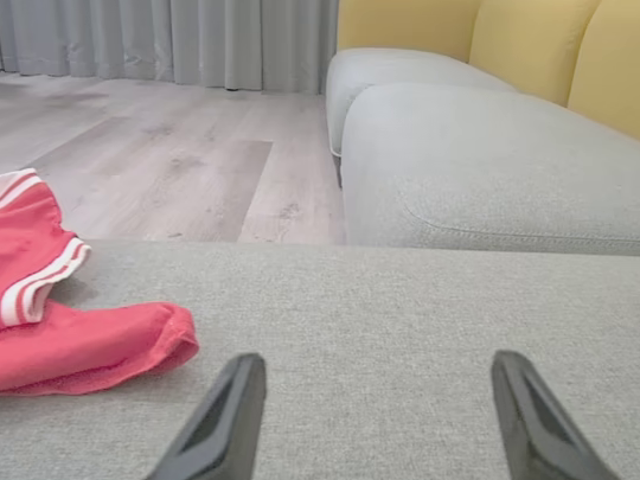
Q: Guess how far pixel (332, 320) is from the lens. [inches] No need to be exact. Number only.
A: 13
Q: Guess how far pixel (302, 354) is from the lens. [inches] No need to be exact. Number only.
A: 11
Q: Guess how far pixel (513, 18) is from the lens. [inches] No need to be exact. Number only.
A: 85
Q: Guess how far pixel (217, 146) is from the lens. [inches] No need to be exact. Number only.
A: 92
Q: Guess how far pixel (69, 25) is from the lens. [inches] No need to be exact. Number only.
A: 145
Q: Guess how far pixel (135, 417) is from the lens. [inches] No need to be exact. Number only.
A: 10
